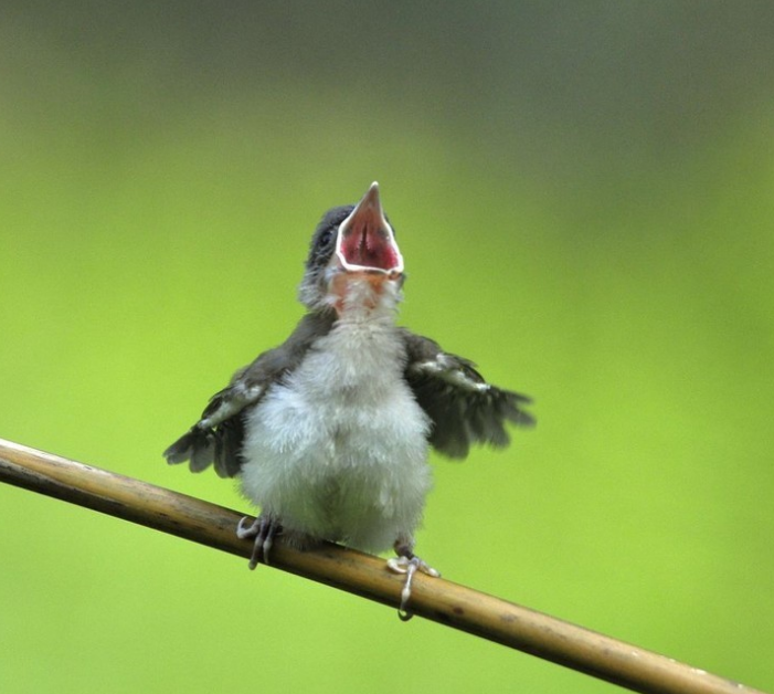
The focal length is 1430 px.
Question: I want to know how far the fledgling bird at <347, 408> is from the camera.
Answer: 310 mm

